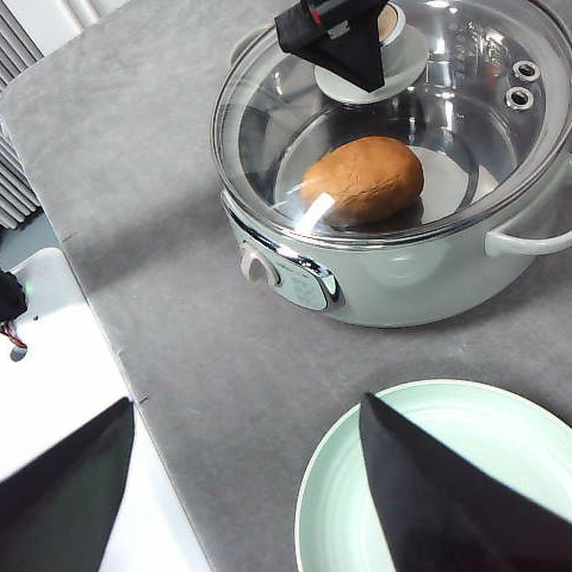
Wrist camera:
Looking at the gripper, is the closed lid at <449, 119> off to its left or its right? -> From what I can see, right.
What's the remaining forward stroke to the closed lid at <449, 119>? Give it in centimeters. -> About 36.1 centimeters, forward only.
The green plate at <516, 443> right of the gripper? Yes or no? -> Yes
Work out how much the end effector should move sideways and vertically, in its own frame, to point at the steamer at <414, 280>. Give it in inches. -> To center the steamer at <414, 280> on the tool axis, the gripper moves 4.3 inches to the right and 2.0 inches down.
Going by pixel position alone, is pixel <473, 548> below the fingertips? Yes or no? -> Yes.
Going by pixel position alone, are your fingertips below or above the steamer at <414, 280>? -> In the photo, the fingertips are below the steamer at <414, 280>.
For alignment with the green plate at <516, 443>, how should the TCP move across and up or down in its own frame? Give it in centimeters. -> It's 18.0 centimeters to the right and 15.6 centimeters down in the gripper's frame.
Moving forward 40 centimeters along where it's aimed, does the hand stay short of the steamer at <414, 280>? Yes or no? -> No
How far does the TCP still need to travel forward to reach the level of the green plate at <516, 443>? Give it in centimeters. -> 19.1 centimeters ahead.
